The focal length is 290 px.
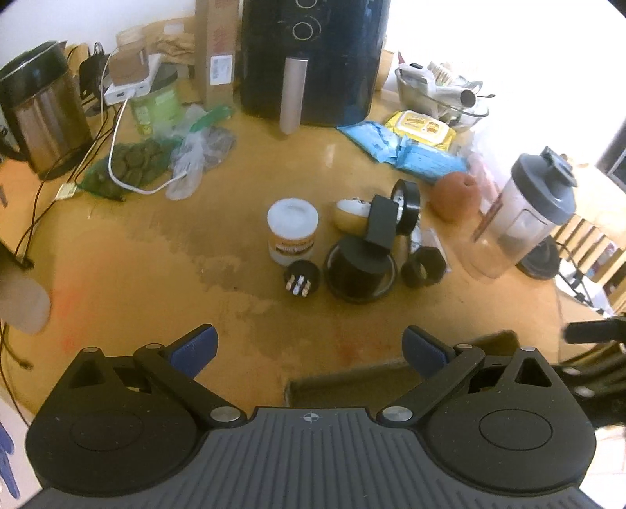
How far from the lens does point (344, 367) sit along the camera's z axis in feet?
0.930

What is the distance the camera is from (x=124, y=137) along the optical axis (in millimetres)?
452

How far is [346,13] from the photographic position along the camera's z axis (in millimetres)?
310

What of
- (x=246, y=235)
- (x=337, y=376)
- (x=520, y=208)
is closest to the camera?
(x=337, y=376)

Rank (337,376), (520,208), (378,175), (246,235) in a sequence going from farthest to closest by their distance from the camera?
(378,175) → (246,235) → (520,208) → (337,376)

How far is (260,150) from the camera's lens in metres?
0.448

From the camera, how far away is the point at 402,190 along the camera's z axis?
0.340 m

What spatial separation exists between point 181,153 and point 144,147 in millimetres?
64

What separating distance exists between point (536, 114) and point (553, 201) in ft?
1.903

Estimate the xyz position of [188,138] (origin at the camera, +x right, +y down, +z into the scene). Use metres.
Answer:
(-0.192, -0.194, 0.399)

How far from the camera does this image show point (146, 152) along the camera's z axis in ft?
1.222

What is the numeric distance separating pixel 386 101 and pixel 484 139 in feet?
1.001

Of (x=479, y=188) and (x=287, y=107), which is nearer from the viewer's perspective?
(x=479, y=188)

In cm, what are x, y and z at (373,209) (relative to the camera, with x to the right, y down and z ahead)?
(6.9, -5.8, 31.6)

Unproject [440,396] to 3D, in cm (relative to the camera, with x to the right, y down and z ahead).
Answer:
(3.4, 3.5, 6.5)

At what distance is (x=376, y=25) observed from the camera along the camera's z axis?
34.2 cm

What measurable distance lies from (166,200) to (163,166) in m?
0.065

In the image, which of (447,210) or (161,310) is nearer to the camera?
(161,310)

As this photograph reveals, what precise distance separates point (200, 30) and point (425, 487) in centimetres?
64.1

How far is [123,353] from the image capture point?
0.849 ft

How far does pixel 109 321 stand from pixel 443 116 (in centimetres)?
64.7

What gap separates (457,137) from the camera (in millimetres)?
492
